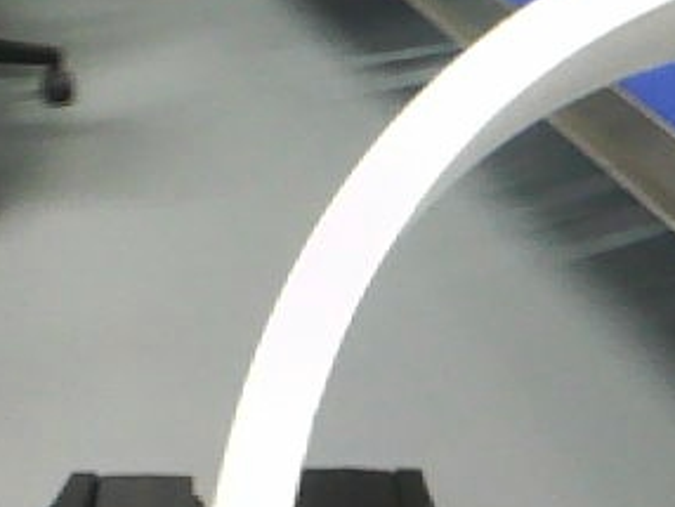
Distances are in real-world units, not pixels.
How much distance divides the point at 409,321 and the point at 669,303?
1.291ft

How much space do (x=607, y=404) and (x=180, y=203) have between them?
69.1 cm

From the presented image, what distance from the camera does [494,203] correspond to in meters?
1.924

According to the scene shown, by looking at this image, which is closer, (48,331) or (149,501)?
(149,501)

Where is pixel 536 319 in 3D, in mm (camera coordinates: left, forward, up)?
(-284, 1724, -94)

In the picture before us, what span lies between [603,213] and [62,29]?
1.040 meters

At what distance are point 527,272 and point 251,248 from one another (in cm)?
41.8

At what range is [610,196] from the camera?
1980 mm

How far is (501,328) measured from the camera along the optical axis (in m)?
1.698

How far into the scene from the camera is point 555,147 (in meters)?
2.065

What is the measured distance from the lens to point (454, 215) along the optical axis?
1.883 m

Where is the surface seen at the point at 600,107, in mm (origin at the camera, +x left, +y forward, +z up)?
(-315, 1450, 177)

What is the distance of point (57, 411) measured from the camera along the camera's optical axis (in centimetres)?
145.2

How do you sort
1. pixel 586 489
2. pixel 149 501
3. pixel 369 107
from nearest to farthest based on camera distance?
pixel 149 501, pixel 586 489, pixel 369 107

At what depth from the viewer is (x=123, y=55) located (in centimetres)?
211.6

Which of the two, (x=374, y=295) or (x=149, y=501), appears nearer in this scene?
(x=149, y=501)

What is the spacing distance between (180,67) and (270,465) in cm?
204.2

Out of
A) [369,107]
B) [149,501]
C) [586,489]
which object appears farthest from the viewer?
[369,107]

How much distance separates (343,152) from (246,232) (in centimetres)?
27.7

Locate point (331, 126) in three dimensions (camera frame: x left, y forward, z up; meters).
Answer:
(0.011, 2.033, 0.221)

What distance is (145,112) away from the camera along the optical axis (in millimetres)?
1991

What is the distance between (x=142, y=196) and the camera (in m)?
1.811
